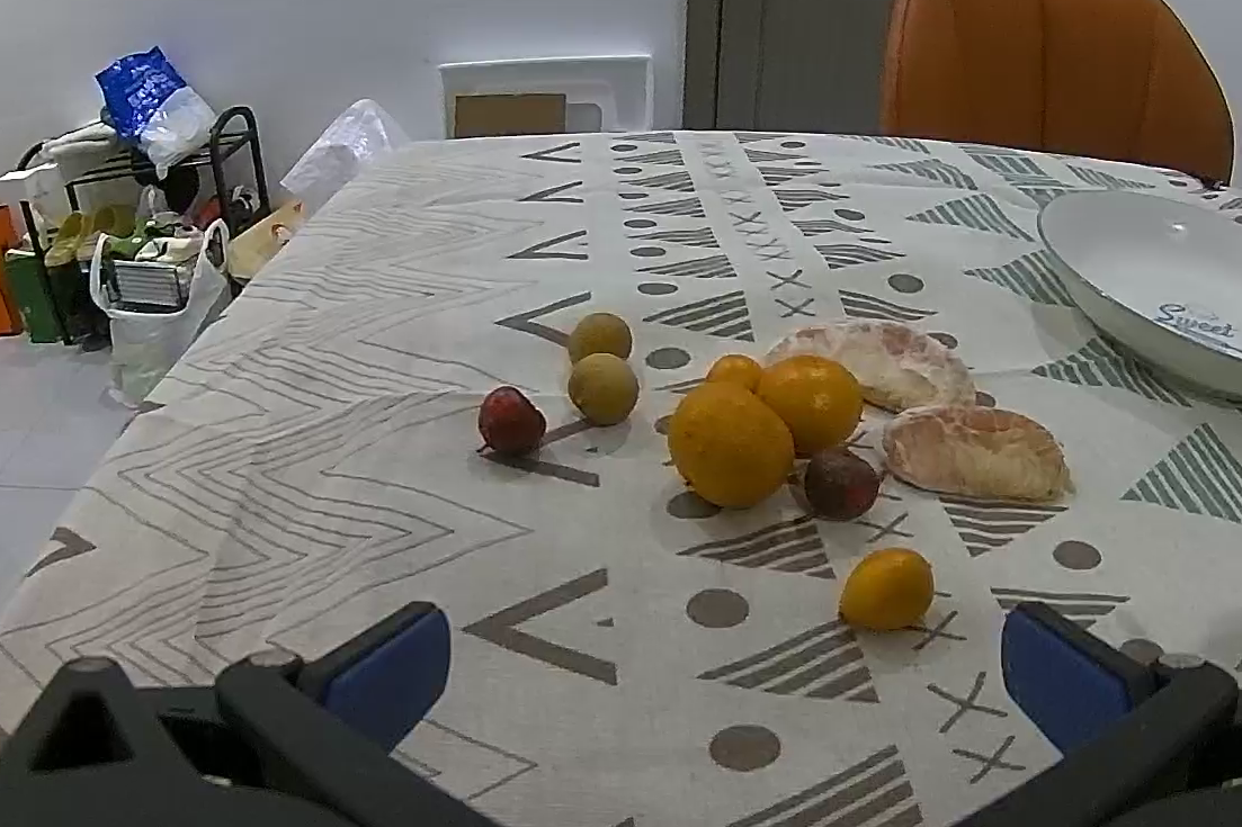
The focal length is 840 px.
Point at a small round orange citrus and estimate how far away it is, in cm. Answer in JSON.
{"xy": [727, 443], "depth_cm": 26.6}
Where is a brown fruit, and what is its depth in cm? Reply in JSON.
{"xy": [840, 484], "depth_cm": 27.3}
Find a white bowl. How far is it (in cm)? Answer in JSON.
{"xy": [1203, 296], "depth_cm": 43.4}
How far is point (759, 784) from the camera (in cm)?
19.7
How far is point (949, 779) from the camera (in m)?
0.20
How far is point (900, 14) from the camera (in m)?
0.78
